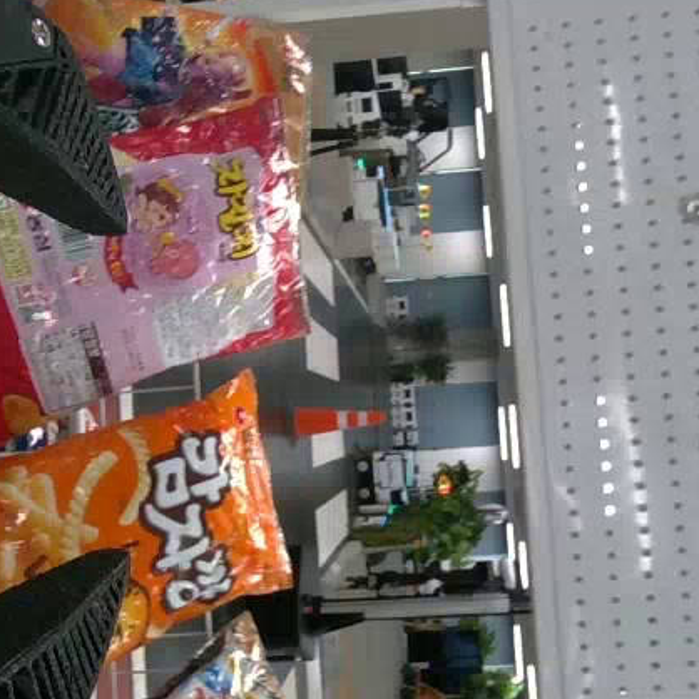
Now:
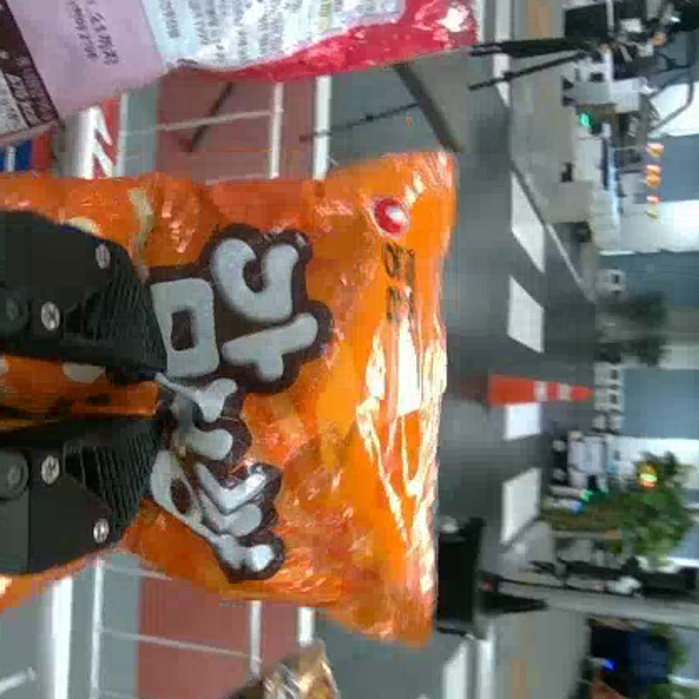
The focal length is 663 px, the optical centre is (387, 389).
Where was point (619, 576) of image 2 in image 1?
[425, 579]
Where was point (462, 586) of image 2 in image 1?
[287, 610]
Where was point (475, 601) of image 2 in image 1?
[300, 624]
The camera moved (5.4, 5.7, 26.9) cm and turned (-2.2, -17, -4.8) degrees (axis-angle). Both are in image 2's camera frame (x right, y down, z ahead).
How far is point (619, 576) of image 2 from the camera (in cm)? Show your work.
Same point in image 1: (425, 579)
Lens distortion: small
Without the rotation = (425, 579) rotated by (2.2, 17, 4.8) degrees = (614, 573)
Disparity in x = 614 - 619 = -5 px, too small to triangulate
Depth by eye: about 352.0 cm
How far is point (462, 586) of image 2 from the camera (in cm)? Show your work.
Same point in image 1: (287, 610)
Lens distortion: small
Without the rotation = (287, 610) rotated by (2.2, 17, 4.8) degrees = (468, 580)
Disparity in x = 468 - 462 = 6 px, too small to triangulate
Depth by eye: about 316.3 cm
